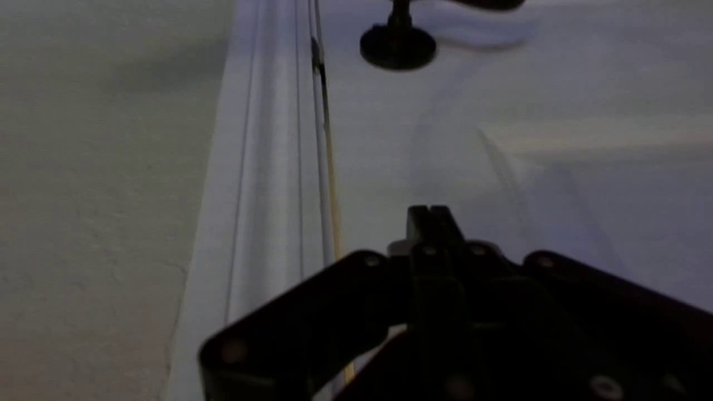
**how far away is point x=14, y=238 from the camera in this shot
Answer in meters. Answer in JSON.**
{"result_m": 0.239}

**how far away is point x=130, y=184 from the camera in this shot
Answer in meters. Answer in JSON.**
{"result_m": 0.266}

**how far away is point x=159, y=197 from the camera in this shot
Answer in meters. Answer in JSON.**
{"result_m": 0.263}

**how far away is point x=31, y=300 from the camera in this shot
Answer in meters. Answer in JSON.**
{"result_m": 0.221}

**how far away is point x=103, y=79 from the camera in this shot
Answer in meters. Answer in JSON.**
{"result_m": 0.324}

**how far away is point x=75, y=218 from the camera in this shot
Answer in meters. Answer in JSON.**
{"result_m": 0.250}

